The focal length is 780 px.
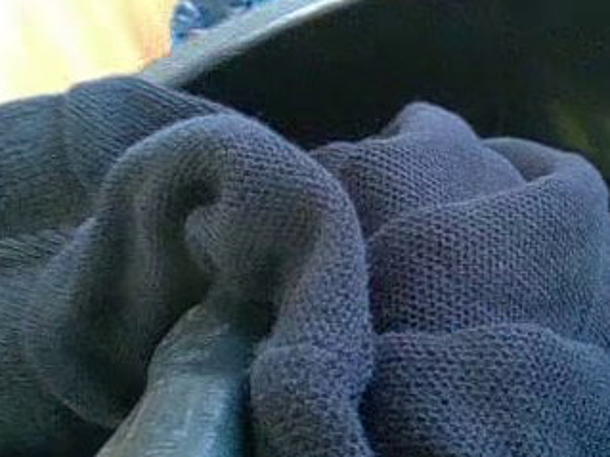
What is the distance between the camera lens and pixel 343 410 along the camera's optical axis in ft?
0.23

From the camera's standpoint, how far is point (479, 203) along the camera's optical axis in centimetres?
8.9

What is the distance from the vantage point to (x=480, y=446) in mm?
73

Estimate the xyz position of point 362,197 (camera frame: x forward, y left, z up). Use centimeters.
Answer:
(9.5, -0.7, 0.4)

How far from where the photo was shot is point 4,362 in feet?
0.37

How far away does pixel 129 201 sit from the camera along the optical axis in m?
0.10

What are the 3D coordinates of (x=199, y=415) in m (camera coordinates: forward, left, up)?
(0.069, 0.009, -0.016)

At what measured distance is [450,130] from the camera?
0.11 m

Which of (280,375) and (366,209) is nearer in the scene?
(280,375)

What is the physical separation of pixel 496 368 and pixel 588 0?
0.12 meters

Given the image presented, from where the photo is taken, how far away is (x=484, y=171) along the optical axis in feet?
0.35

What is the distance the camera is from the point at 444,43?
0.17 meters

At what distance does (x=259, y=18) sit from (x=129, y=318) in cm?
8.4

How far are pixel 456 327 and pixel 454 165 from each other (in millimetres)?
28

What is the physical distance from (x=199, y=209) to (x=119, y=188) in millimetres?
11

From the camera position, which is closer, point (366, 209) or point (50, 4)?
point (366, 209)

